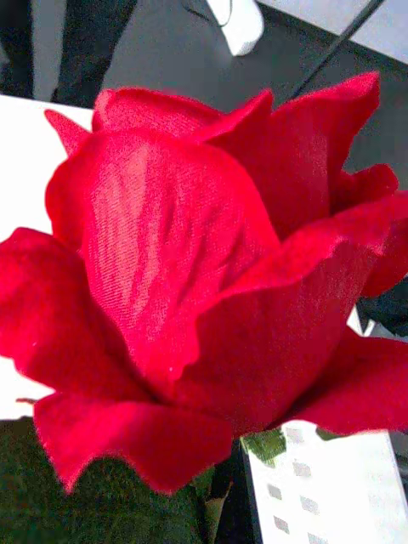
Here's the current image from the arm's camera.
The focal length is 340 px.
- The spot at pixel x=262, y=64 and the white box located at x=331, y=485: which one is nearer to the camera? Reply in plain English.
- The white box located at x=331, y=485 is closest.
- how far away is the spot at pixel x=287, y=81 from the camera in this shot
Reply in plain English.
- Close to 175 centimeters.
- Estimate the real-world distance between the spot at pixel x=254, y=29 and the white box located at x=331, y=485. Reply in plain English.
- ~191 centimeters
- From where the camera stands, is the spot at pixel x=254, y=29 or the spot at pixel x=46, y=73 closer? Reply in plain English.
- Pretty sure it's the spot at pixel x=46, y=73.
